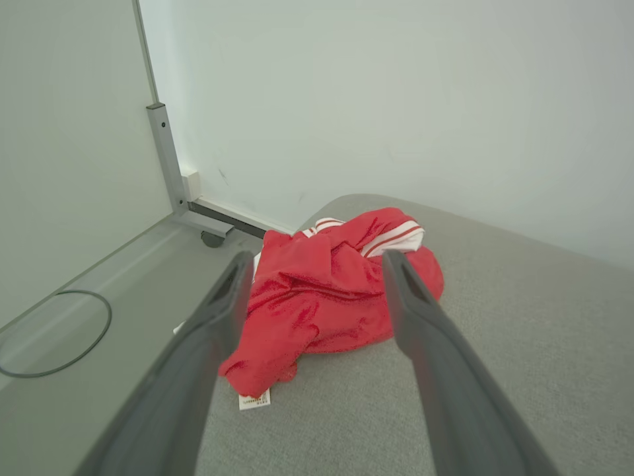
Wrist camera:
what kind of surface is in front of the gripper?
It's a plain grey surface with a pale wall behind it.
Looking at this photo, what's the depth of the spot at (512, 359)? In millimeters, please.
290
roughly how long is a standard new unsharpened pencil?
A standard new pencil is about 19 cm long.
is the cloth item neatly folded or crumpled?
It's crumpled in a loose heap.
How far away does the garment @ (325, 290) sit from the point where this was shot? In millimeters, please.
293
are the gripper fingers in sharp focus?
No, the gripper fingers look blurry.
